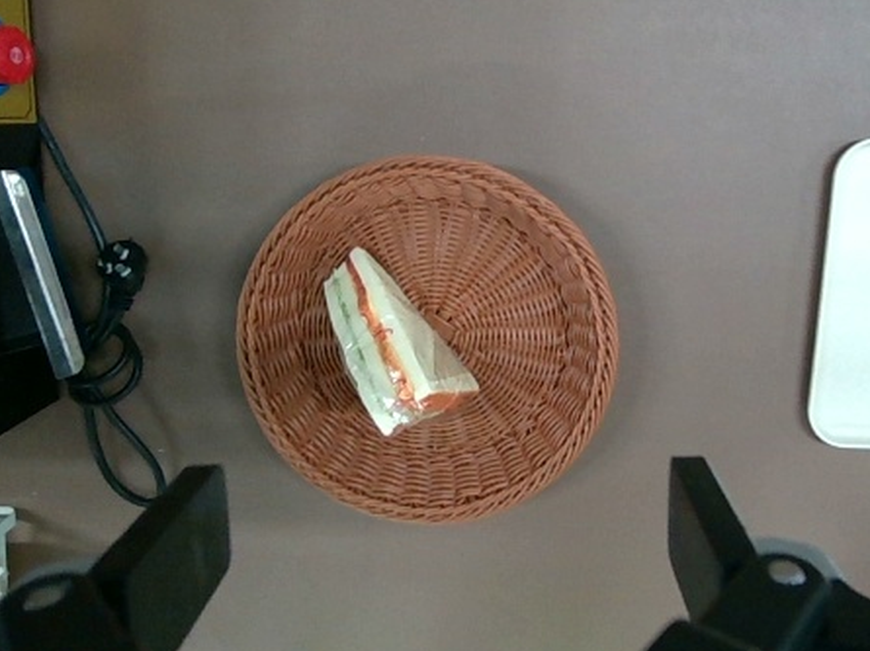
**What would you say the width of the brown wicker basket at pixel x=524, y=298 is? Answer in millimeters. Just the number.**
290

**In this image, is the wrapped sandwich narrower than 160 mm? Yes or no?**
yes

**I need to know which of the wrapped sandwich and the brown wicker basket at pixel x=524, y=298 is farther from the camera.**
brown wicker basket

